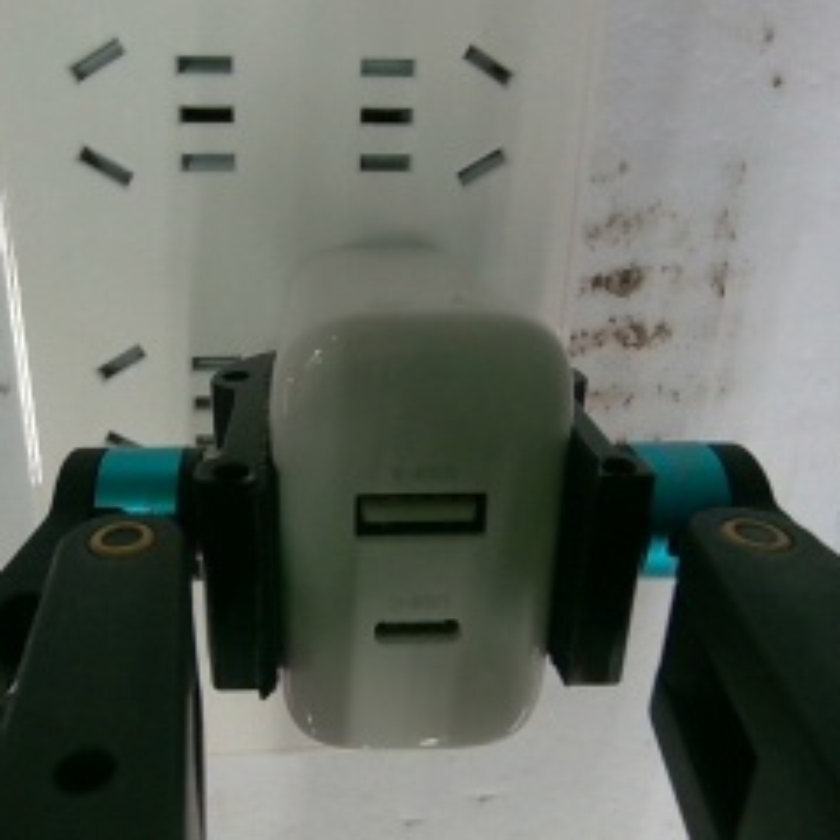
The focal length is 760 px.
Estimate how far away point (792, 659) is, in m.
0.058
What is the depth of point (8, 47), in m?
0.099
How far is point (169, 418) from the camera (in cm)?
12.1
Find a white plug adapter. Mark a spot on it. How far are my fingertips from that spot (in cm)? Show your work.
Where the fingertips would meet: pixel (377, 463), depth ≈ 11.2 cm
White plug adapter: pixel (425, 376), depth ≈ 7.7 cm
Forward = object depth - fingertip depth = 7.7 - 11.2 = -3.5 cm
Right of the fingertips ≈ 0.2 cm
Down from the fingertips ≈ -1.1 cm
Distance = √(forward² + right² + down²) = √((-3.5)² + 0.2² + (-1.1)²) = 3.7 cm
